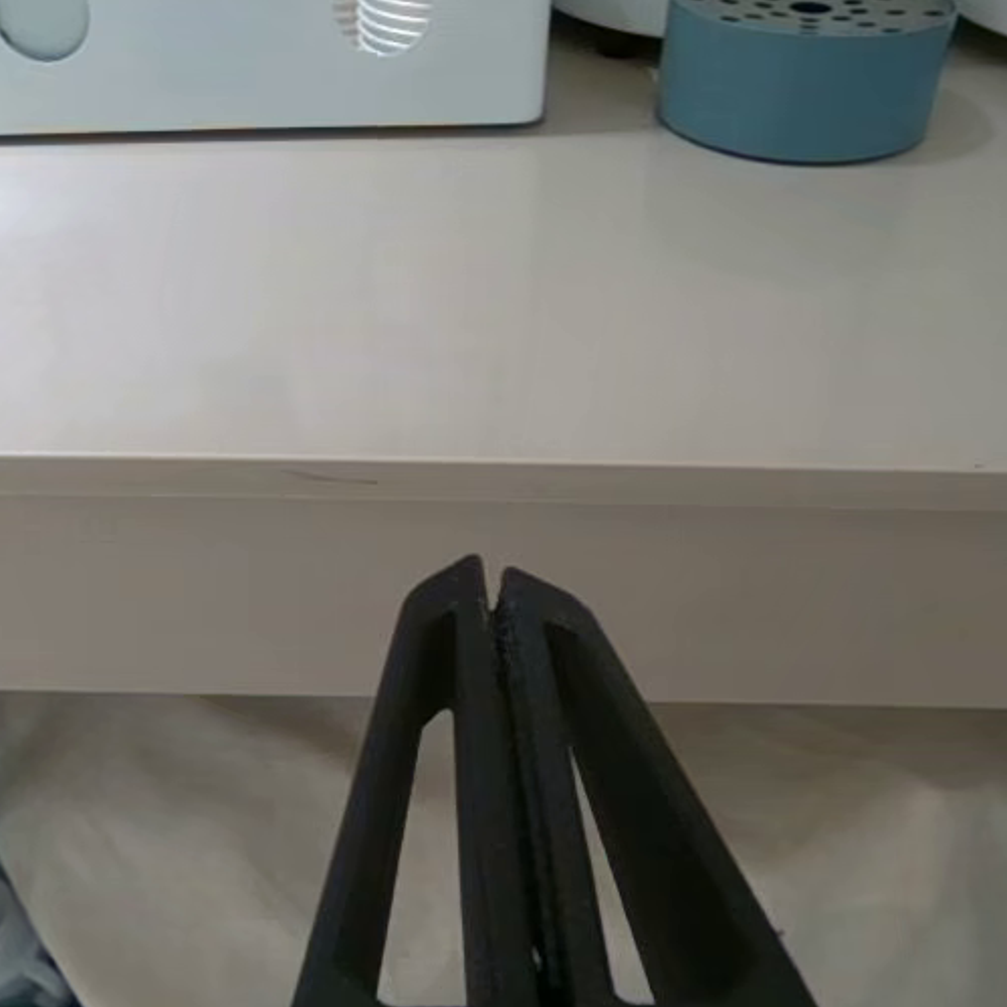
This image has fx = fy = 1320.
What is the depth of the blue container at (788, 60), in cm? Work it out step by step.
True span ≈ 11.1 cm
Edge pixels: (662, 50), (939, 73)
Apparent span = sqrt((939 - 662)^2 + (73 - 50)^2) = 278 px
Distance = focal length * true span / apparent span = 1320 * 11.1 / 278 = 52.7 cm
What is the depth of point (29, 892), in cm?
71.2
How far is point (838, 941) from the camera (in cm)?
66.9
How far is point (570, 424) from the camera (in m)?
0.397
